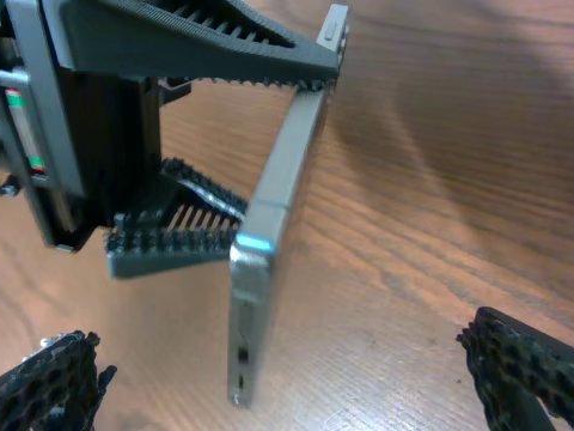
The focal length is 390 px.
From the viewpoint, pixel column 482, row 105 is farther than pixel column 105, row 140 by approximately 13.8 cm.
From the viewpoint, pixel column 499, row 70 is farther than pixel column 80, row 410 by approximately 19.4 cm.
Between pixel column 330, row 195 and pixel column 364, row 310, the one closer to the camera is pixel column 364, row 310.
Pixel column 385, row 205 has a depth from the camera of 29.1 cm.
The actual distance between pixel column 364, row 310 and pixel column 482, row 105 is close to 16.6 cm.
